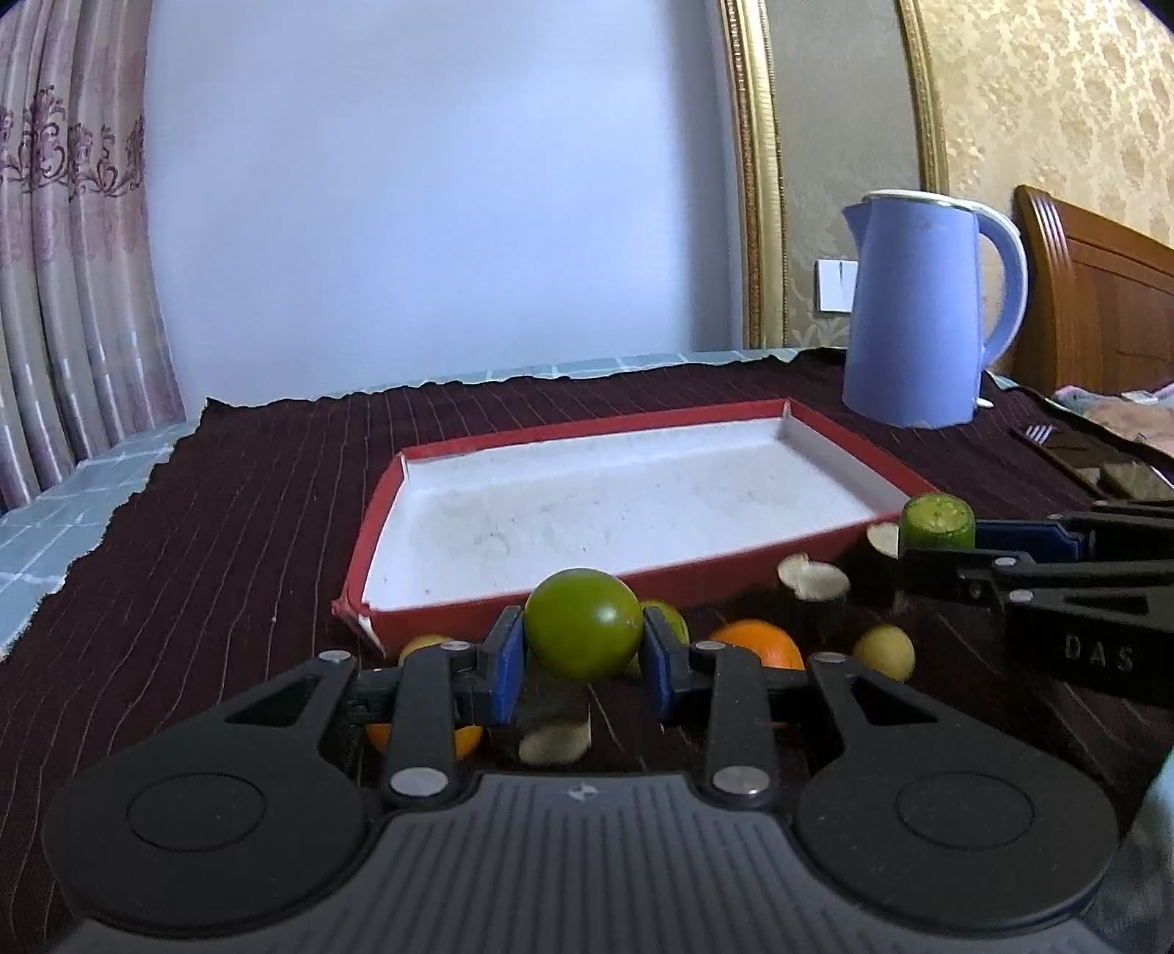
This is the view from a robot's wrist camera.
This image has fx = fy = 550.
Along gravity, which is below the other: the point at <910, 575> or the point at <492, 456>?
the point at <492, 456>
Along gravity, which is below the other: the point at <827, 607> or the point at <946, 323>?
the point at <827, 607>
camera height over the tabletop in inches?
6.6 in
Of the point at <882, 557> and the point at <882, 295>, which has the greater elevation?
the point at <882, 295>
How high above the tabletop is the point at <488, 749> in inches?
0.0 in
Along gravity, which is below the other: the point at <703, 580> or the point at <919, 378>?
the point at <703, 580>
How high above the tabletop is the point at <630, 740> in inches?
0.0 in
